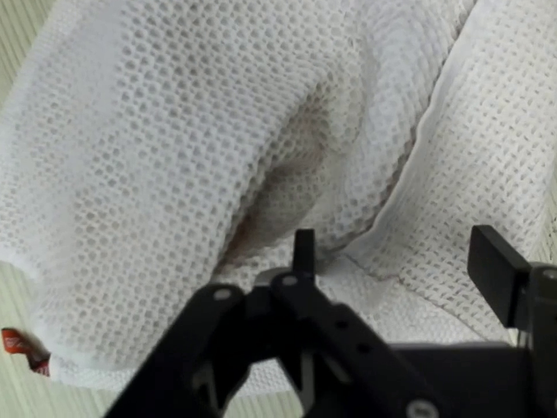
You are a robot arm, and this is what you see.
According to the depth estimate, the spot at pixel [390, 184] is 167 millimetres from the camera.
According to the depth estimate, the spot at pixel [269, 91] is 174 millimetres from the camera.
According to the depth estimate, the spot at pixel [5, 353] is 254 millimetres from the camera.
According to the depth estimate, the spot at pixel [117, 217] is 178 millimetres from the camera.
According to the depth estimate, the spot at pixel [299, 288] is 118 millimetres from the camera.
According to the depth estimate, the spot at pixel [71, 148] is 192 millimetres from the camera.
